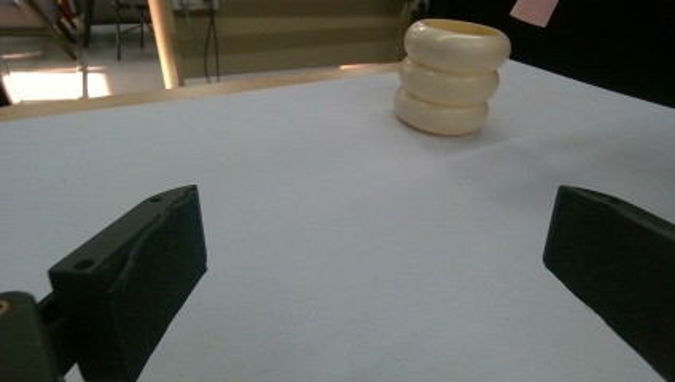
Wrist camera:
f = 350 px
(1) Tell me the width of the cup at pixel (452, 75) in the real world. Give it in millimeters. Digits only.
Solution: 97
